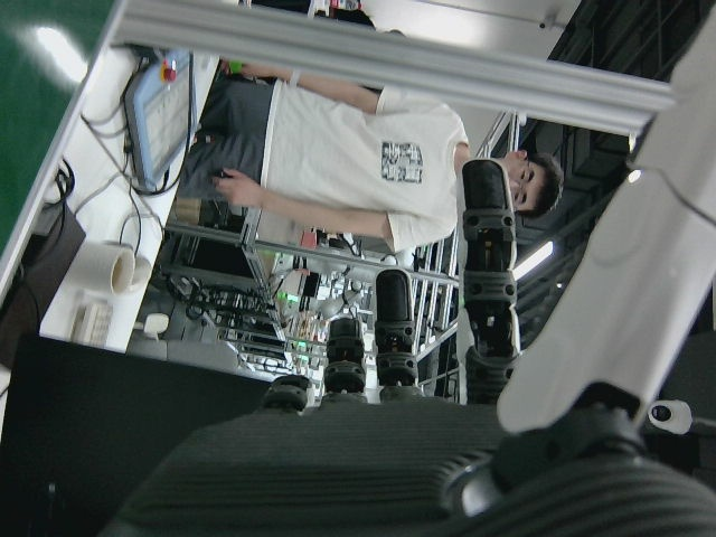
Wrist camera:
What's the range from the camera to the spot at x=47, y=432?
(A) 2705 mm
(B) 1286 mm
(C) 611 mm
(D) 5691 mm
C
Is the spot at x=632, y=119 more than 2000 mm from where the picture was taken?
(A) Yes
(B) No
B
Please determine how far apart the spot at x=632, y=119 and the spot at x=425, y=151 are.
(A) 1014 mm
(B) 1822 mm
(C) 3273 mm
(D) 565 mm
A
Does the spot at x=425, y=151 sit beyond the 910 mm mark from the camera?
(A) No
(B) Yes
B
